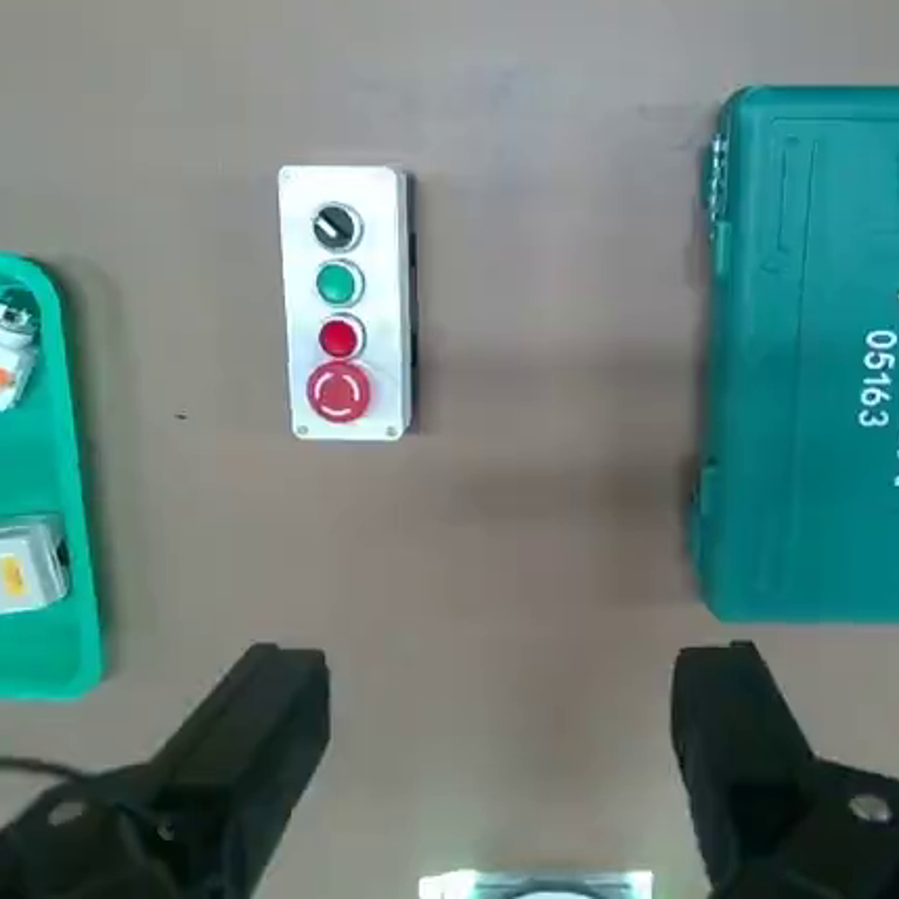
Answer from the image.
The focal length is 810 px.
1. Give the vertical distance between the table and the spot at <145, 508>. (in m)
Approximately 0.000 m.
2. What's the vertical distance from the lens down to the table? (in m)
Approximately 0.567 m.
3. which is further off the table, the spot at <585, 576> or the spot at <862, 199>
The spot at <862, 199>.
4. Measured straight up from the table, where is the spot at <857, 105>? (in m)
Approximately 0.072 m.
